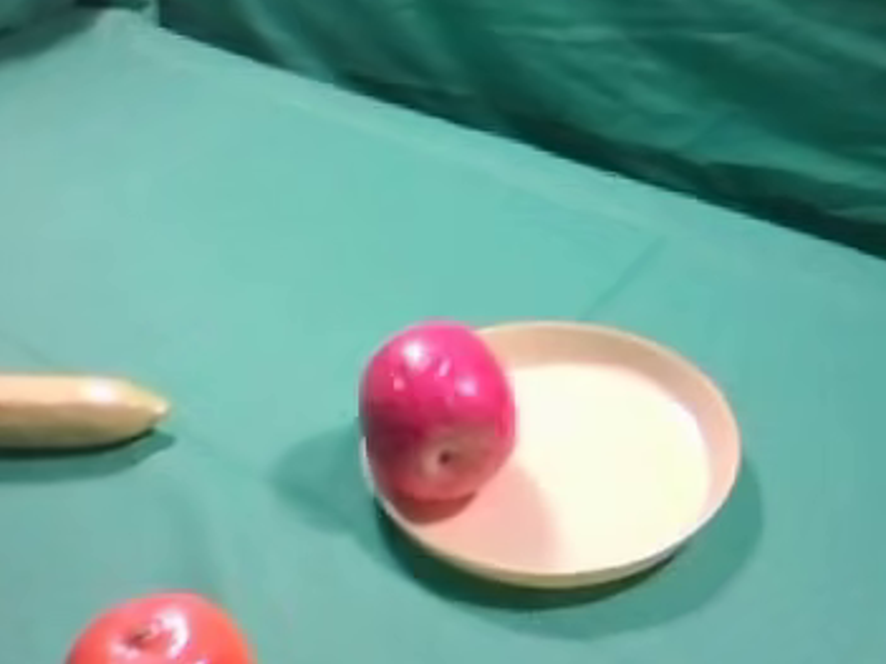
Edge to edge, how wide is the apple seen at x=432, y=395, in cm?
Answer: Maybe 7.1 cm.
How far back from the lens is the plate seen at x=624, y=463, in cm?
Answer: About 63.6 cm from the camera.
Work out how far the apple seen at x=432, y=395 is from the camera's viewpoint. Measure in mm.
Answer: Its depth is about 568 mm.
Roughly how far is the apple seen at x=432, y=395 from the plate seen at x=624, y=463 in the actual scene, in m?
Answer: Just about 0.121 m.
